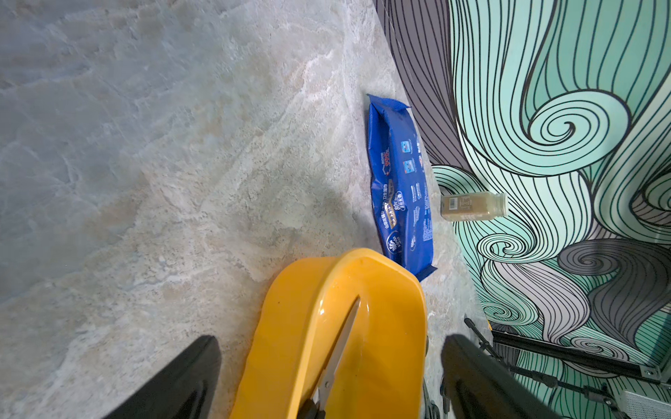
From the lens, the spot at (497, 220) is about 52.9 centimetres away.
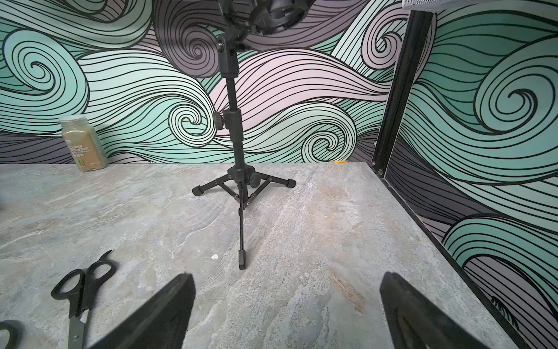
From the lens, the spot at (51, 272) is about 23.8 centimetres away.
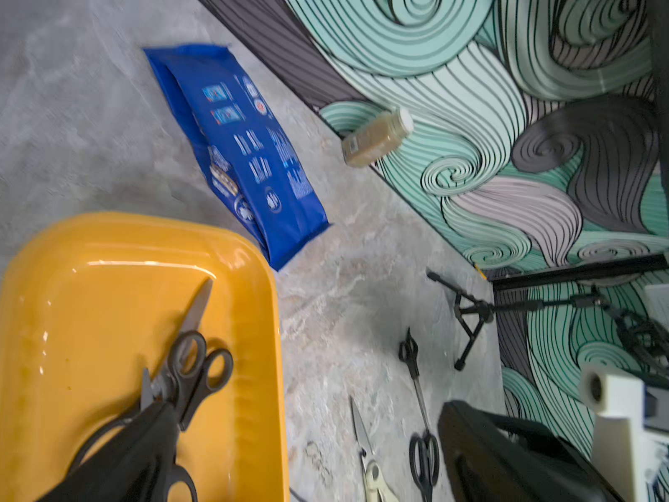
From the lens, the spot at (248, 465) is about 22.8 centimetres away.
